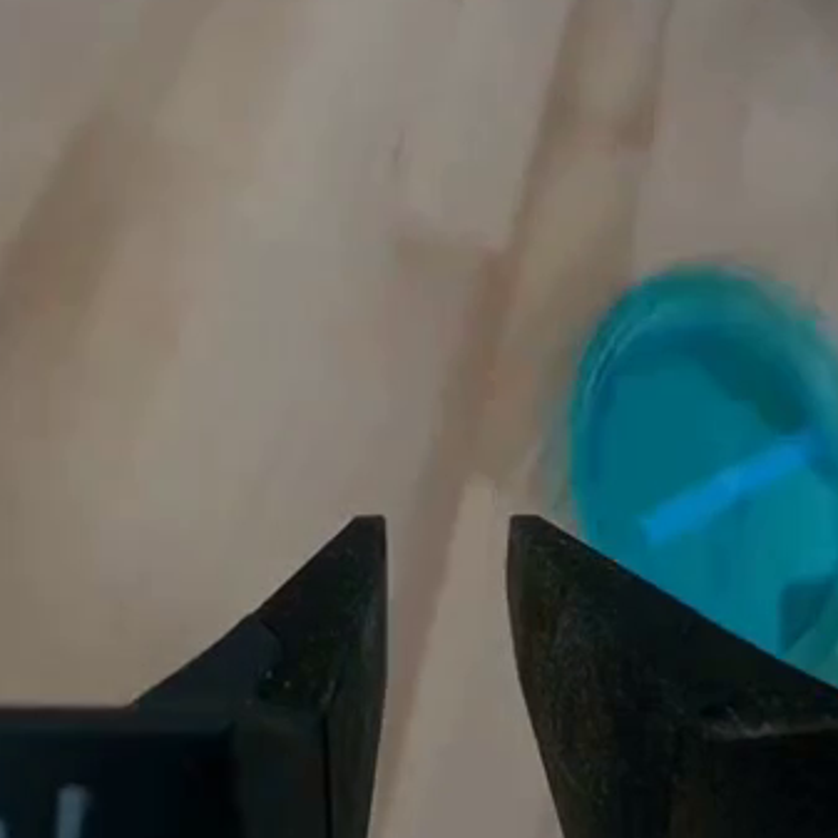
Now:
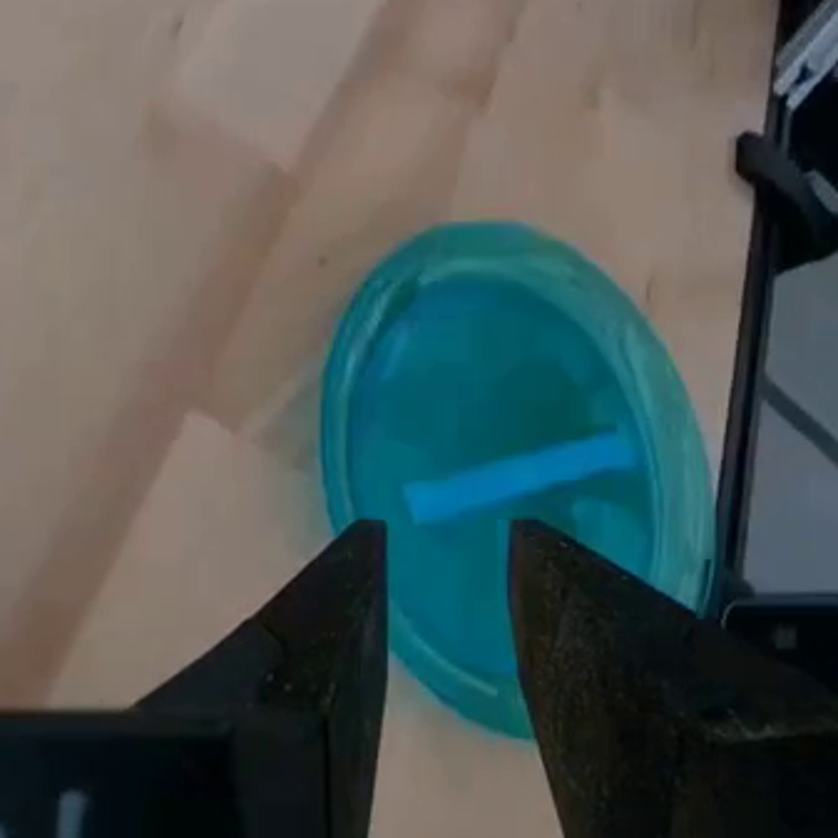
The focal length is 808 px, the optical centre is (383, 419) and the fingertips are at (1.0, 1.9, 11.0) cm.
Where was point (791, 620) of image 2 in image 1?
out of view
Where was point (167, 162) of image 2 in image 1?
[411, 271]
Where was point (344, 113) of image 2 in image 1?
[538, 183]
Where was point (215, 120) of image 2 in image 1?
[439, 224]
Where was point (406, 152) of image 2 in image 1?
[593, 211]
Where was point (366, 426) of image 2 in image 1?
[603, 466]
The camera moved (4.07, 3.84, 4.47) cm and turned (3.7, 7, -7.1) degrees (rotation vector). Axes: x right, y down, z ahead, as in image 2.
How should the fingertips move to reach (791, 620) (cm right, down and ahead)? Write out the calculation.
Match in image 1: out of view, so can't triangulate
Estimated depth ~ 25.6 cm
Right of the camera ~ 13.1 cm
Down from the camera ~ 6.4 cm
Offset = (right, down, depth) - fingertips = (13.1, 6.4, 25.6) - (1.0, 1.9, 11.0) = (12.1, 4.5, 14.6) cm
Between the fingers? no
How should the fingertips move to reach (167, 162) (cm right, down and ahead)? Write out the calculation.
Match in image 1: (411, 271)
Lens distortion: small
Without the rotation = (411, 271) rotated by (-3.7, -7, 7.1) degrees = (327, 323)
Parallax in y = 323 - 162 = 161 px
Pixels from centre = 323 - 419 = -96 px
Depth = (focal length * move down - pixels from centre * move ahead) / parallax = (808 * 3.84 - (-96) * 4.47) / 161 = (3102.72 - (-429.12)) / 161 = 3531.84 / 161 = 21.9 cm
Right of the camera = (x - centre x) * depth / focal length = (167 - 383) * 21.9 / 808 = -5.9 cm
Down from the camera = (y - centre y) * depth / focal length = (162 - 419) * 21.9 / 808 = -7.0 cm
Offset = (right, down, depth) - fingertips = (-5.9, -7.0, 21.9) - (1.0, 1.9, 11.0) = (-6.9, -8.9, 10.9) cm
Between the fingers? no
